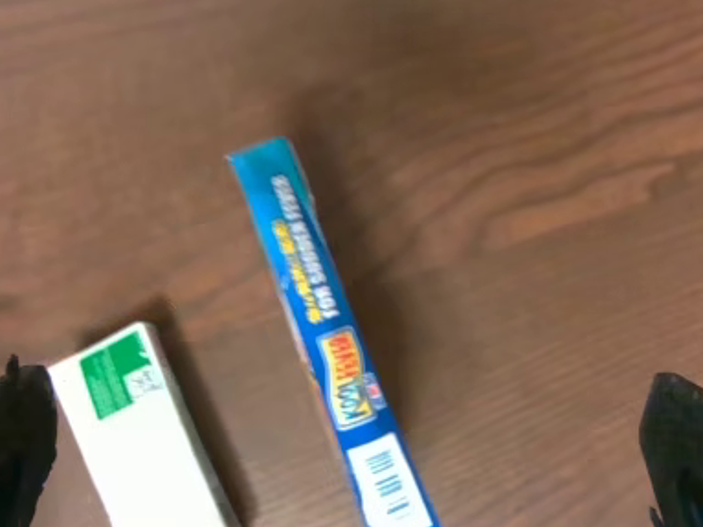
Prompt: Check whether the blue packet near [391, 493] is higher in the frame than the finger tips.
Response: No

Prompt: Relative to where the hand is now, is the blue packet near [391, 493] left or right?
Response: Right

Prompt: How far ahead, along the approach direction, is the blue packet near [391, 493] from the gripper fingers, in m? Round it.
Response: About 0.08 m

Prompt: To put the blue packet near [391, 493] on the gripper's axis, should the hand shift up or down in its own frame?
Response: Down

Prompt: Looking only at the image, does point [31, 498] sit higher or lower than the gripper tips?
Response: Lower

